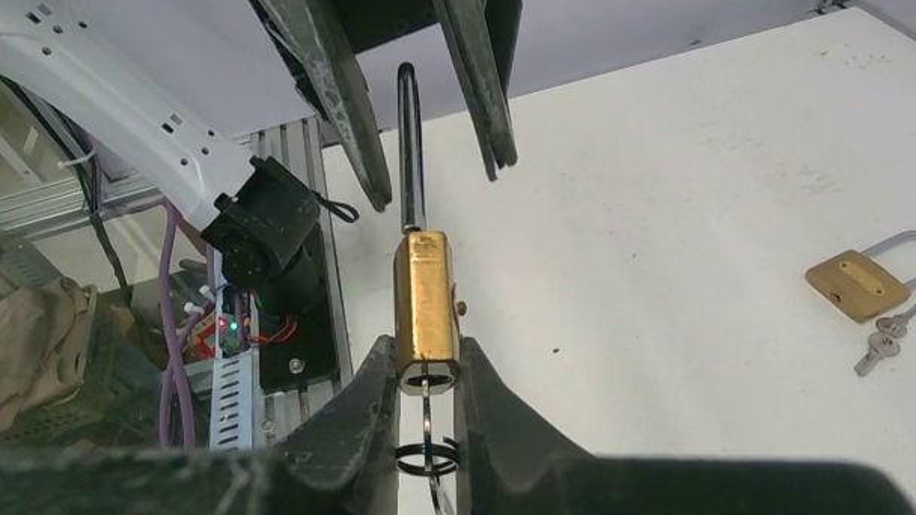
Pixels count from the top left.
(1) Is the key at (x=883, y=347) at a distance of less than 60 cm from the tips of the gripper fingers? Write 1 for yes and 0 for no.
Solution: 1
